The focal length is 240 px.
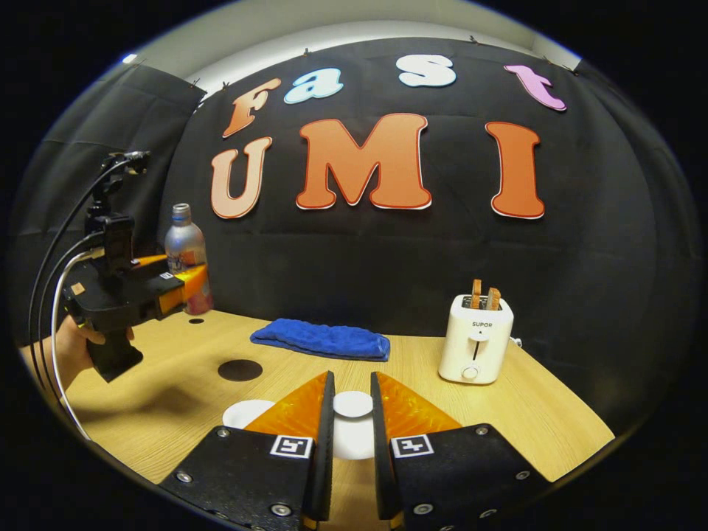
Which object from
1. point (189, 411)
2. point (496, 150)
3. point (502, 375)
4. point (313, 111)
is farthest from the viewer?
point (313, 111)

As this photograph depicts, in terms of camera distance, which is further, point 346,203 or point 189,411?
point 346,203

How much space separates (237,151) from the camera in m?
0.76

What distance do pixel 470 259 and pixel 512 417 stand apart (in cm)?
42.6

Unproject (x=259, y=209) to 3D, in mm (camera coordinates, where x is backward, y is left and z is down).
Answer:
(-730, 319, -218)

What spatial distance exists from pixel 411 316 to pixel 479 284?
242mm

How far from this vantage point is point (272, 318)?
2.484 feet

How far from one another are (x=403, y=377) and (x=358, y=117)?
0.80m

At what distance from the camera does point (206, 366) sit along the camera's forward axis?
1.414ft

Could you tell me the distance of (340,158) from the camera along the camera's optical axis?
0.62m

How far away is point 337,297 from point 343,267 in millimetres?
104

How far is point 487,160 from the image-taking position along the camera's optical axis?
18.47 inches

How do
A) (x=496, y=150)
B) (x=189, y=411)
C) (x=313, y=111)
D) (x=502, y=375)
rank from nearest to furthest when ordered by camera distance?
(x=189, y=411) < (x=502, y=375) < (x=496, y=150) < (x=313, y=111)

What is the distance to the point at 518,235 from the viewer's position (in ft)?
1.56

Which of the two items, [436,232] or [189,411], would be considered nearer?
[189,411]

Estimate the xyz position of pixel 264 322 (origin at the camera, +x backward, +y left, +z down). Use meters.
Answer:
(-0.760, 0.314, 0.226)

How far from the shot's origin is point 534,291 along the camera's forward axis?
1.573 feet

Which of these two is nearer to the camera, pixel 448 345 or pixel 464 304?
pixel 448 345

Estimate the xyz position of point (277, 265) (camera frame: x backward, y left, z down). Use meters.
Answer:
(-0.729, 0.245, -0.002)

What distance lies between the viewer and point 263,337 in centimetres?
60.0

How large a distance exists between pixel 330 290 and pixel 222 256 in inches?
18.20

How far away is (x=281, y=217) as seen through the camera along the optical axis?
2.314 ft

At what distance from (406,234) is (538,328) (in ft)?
1.59
